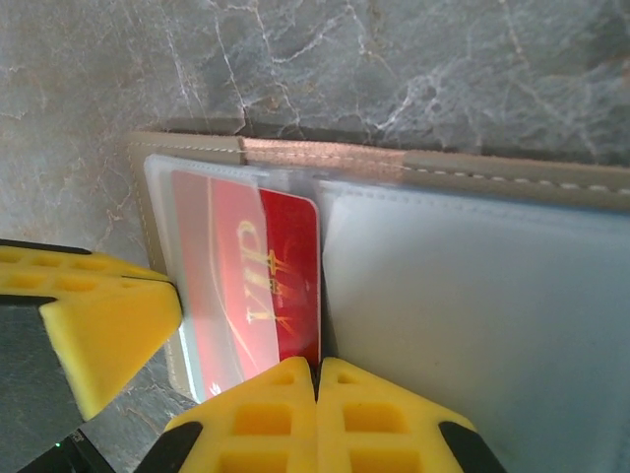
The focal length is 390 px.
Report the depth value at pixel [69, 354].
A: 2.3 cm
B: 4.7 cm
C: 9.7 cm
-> C
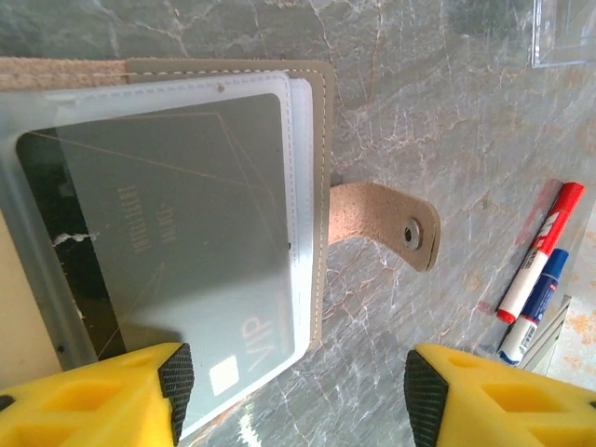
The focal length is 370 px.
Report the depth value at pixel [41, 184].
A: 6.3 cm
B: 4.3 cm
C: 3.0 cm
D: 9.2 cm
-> A
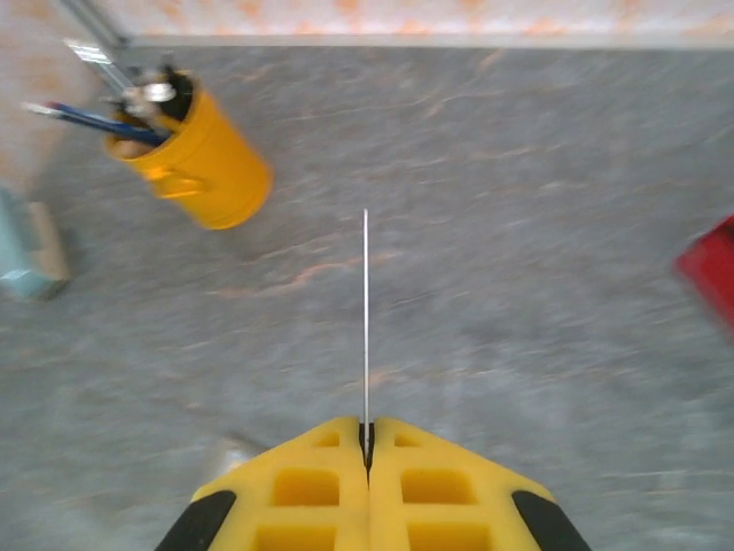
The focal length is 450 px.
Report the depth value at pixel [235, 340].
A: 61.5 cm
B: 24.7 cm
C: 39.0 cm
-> C
